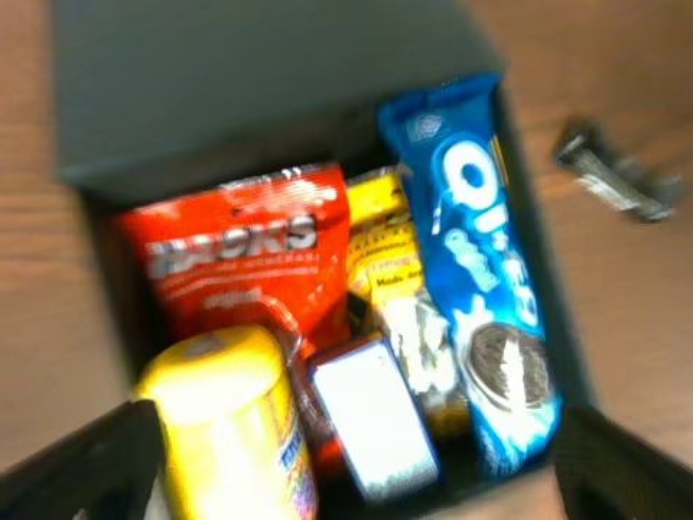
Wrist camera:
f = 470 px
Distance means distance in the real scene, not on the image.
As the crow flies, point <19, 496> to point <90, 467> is 0.014 metres.
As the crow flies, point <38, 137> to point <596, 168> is 0.328 metres.
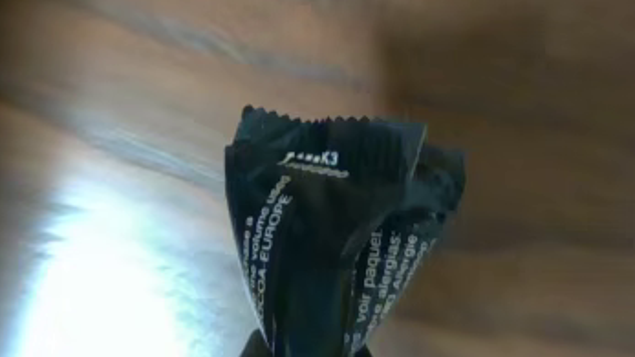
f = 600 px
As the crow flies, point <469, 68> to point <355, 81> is 0.026 metres.
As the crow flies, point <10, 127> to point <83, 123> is 0.018 metres.
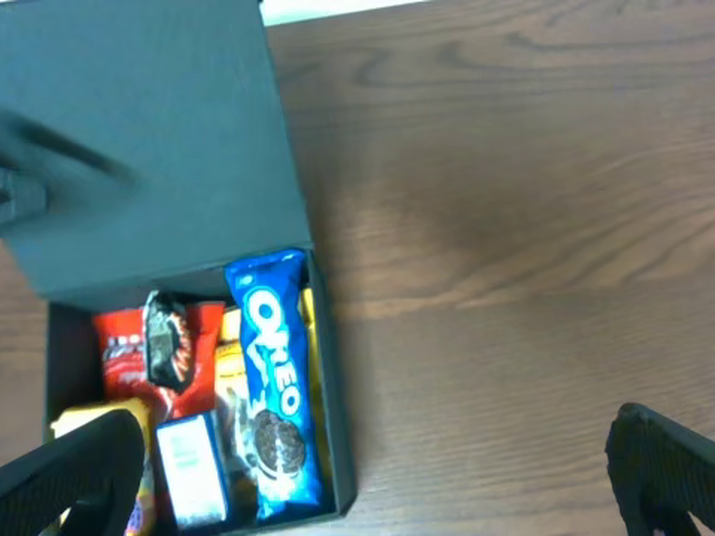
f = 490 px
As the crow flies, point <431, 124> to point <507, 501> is 0.343 metres.
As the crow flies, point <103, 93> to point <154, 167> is 0.051 metres.
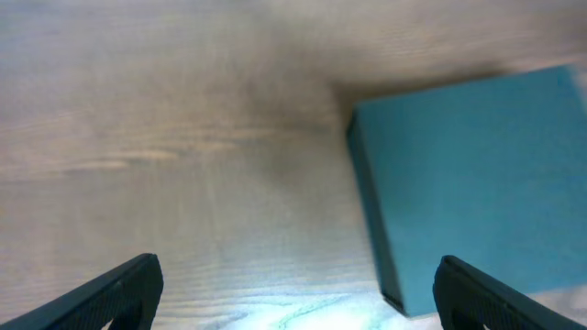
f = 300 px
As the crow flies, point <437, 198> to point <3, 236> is 0.462 metres.
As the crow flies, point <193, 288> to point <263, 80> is 0.253 metres.
